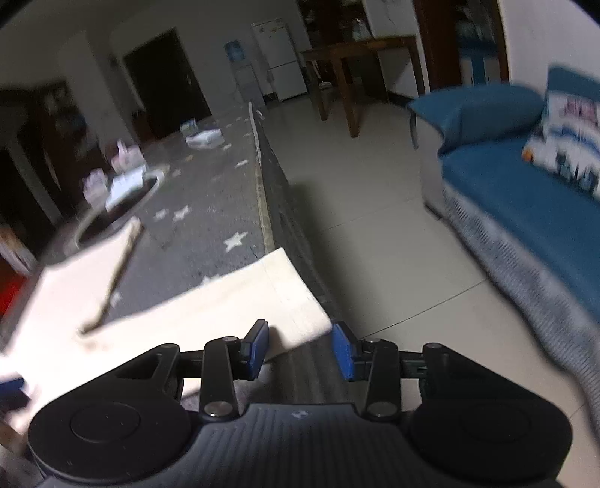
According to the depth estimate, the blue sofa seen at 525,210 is 55 cm from the camera.
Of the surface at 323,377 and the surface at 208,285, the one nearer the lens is the surface at 323,377.
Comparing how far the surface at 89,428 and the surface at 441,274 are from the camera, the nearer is the surface at 89,428.
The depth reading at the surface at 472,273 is 86 cm.
